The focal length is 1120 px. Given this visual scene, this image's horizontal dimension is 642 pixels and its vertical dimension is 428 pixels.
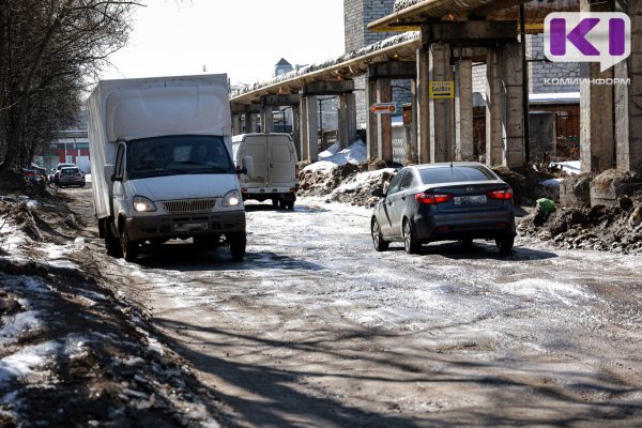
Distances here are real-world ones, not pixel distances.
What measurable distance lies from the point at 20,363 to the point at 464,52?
3410cm

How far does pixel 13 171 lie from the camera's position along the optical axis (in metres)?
50.9

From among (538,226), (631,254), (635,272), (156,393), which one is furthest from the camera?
(538,226)

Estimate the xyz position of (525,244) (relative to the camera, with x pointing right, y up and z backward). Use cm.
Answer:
(358, -53, -1950)

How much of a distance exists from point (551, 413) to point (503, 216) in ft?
35.8

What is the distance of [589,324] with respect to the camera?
985 centimetres

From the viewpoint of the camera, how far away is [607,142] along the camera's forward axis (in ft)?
74.7

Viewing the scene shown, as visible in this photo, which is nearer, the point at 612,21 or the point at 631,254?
the point at 631,254

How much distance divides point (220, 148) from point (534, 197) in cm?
1156

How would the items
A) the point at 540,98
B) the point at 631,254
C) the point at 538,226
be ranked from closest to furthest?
the point at 631,254, the point at 538,226, the point at 540,98

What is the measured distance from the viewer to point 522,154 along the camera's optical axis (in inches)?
1253

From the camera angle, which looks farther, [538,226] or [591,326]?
[538,226]

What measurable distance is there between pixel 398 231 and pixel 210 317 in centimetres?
780

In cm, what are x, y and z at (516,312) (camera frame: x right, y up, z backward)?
(187, -95, -1069)

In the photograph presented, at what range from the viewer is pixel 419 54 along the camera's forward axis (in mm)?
37219

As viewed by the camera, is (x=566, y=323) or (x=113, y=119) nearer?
(x=566, y=323)

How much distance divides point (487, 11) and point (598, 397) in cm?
2666

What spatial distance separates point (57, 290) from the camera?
11.0 meters

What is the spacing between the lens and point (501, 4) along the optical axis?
31125mm

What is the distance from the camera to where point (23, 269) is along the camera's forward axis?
1173cm

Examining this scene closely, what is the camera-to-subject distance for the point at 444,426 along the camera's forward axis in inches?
250

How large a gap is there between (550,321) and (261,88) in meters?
62.4

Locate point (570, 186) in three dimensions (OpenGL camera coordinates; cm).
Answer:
(490, 54, -2188)
